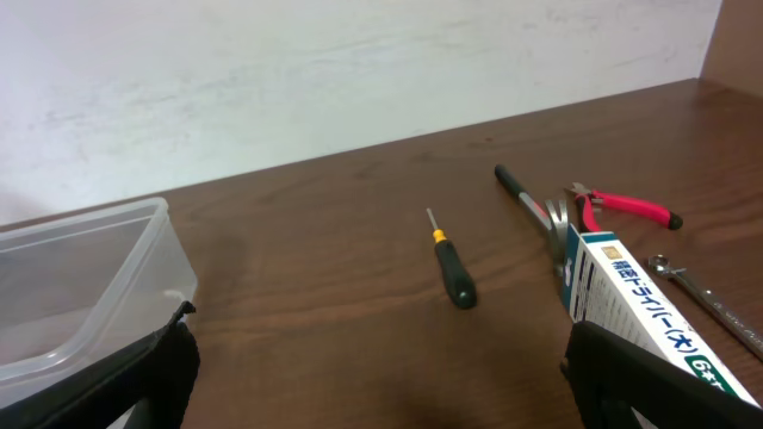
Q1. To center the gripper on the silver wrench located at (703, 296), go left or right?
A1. Right

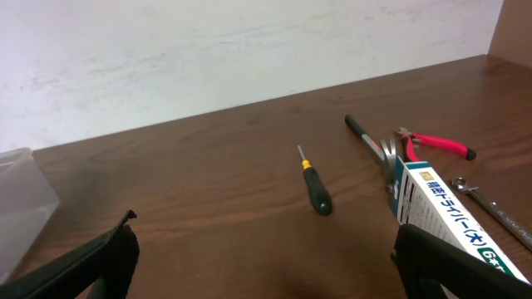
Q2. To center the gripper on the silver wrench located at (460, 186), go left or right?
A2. Right

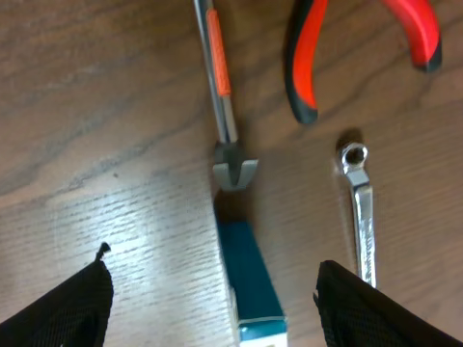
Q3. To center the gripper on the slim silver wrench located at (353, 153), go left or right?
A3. Right

